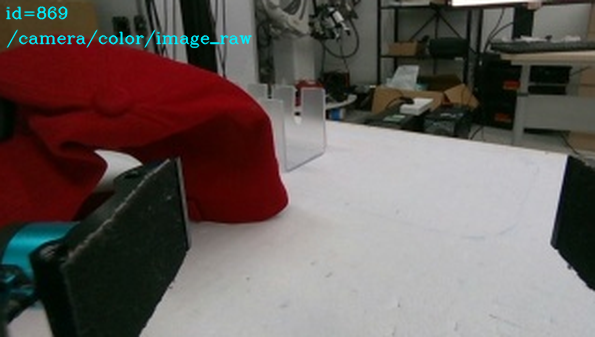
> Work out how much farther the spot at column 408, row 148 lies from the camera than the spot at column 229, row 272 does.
7.2 inches behind.
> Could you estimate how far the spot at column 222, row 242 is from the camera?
Approximately 10.4 inches.
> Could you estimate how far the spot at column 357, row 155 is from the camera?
16.0 inches or so.
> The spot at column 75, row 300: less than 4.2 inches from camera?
Yes.
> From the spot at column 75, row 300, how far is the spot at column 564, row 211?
Approximately 3.7 inches.
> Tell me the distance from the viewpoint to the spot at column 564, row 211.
It's 3.4 inches away.
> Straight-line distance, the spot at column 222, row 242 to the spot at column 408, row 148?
My estimate is 9.2 inches.
